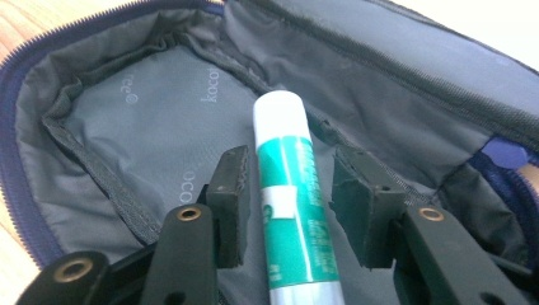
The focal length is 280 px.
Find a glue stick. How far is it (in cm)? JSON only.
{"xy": [300, 257], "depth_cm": 7.6}
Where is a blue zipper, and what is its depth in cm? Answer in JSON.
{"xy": [38, 238], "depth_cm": 8.9}
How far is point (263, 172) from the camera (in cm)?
9.4
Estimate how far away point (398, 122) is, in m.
0.126
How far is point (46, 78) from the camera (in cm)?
13.2
